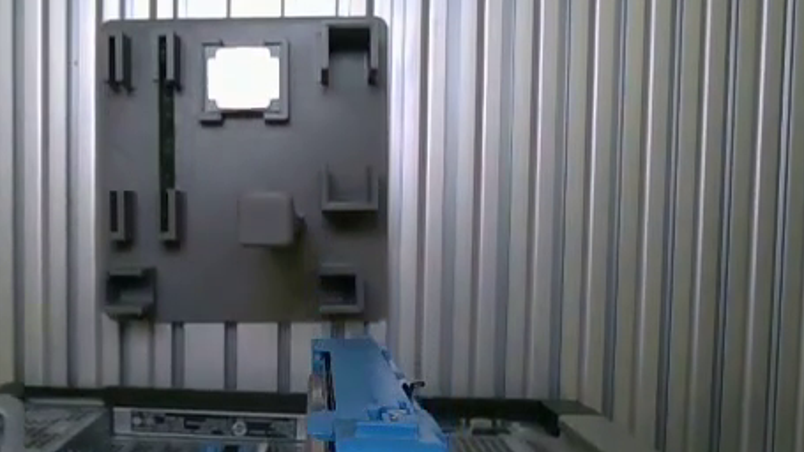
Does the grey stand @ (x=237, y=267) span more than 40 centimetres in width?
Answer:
no
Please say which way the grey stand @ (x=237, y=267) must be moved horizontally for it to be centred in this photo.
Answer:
right
